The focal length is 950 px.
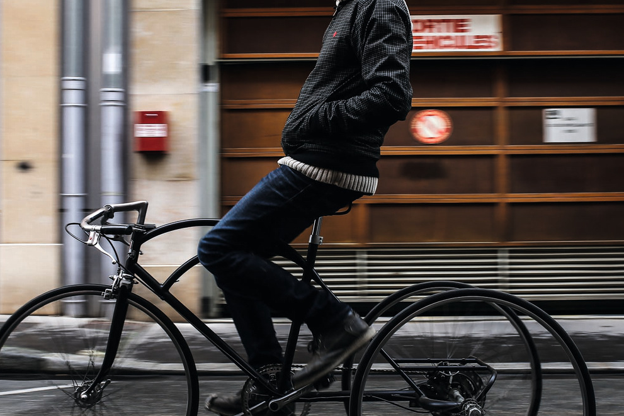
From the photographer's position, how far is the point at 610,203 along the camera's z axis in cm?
898

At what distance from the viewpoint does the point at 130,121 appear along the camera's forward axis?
866 cm

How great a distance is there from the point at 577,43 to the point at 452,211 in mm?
1978

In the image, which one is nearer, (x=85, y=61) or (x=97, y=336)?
(x=97, y=336)

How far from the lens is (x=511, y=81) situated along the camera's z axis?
8915 mm

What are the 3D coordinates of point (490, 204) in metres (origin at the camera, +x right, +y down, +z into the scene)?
(1.68, -0.04, 8.94)

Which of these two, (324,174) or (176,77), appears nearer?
(324,174)

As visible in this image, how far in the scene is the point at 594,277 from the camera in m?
8.96

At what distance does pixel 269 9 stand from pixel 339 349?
630 cm

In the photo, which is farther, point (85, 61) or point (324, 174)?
point (85, 61)

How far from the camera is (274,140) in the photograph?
8.94 meters

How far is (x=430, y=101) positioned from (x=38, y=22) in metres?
3.70

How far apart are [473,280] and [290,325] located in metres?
5.91

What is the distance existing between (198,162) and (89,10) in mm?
1732

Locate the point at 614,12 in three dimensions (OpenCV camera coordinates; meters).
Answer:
(2.87, -1.86, 8.99)

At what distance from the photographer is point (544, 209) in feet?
29.4

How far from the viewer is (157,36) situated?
28.3ft

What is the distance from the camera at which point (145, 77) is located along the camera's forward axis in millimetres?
8636

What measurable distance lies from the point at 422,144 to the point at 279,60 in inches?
61.8

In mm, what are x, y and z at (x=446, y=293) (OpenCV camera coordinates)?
(434, 277, 3064)

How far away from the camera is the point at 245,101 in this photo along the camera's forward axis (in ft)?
29.4
